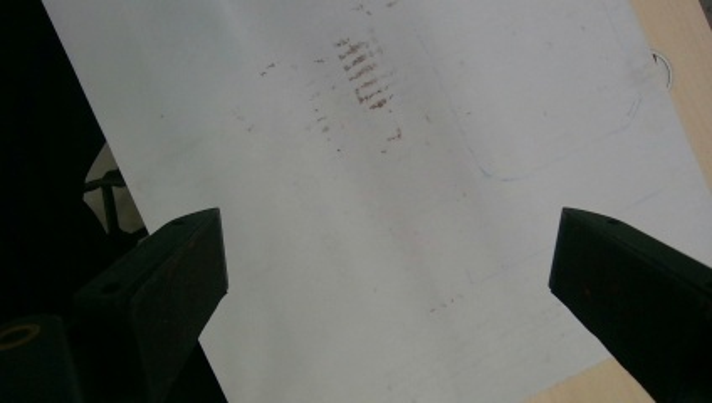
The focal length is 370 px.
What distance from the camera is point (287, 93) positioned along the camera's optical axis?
33.4 centimetres

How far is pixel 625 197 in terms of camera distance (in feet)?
1.148

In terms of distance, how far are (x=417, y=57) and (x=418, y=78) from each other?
19mm

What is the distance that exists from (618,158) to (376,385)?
0.316m

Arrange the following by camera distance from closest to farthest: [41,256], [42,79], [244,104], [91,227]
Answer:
[244,104] < [41,256] < [42,79] < [91,227]

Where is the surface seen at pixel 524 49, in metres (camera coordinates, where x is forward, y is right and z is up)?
(0.345, 0.161, 0.144)

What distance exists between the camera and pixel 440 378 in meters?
0.342

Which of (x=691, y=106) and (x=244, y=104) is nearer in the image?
(x=244, y=104)

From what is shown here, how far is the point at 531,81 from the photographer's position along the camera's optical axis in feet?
1.134

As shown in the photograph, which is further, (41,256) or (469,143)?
(41,256)

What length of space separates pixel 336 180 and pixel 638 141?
0.294 metres

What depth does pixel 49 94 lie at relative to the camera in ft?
1.477

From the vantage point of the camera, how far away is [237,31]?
332mm

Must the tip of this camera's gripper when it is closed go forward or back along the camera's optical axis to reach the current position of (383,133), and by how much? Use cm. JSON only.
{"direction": "forward", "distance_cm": 22.6}

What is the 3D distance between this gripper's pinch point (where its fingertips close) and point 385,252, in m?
0.231

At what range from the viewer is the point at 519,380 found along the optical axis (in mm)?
346

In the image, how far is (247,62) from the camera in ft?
1.090

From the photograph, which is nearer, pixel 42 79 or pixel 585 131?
pixel 585 131

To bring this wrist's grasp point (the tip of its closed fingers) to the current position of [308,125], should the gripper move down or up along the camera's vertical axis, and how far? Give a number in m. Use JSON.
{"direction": "up", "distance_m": 0.076}

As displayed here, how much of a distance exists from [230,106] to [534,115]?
11.19 inches

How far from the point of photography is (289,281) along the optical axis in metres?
0.334

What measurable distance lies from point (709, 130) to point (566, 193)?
0.537 feet

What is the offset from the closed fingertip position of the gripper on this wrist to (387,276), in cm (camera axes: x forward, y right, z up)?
(22.6, 2.0, -6.3)

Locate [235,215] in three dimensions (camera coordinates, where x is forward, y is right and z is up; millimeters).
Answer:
(332, -109, -13)

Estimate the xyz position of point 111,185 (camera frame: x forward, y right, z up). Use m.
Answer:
(0.894, -0.601, 0.038)

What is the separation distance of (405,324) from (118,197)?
871 mm

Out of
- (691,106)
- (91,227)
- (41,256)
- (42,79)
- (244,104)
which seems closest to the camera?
(244,104)
